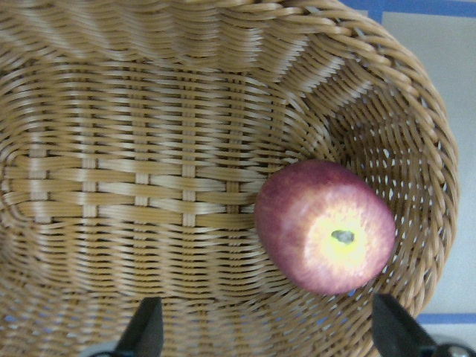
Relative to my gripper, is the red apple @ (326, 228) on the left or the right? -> Right, judging by the image.
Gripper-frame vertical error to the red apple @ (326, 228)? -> Go 3.1 centimetres up.
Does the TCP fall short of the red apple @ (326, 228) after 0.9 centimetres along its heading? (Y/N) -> Y.
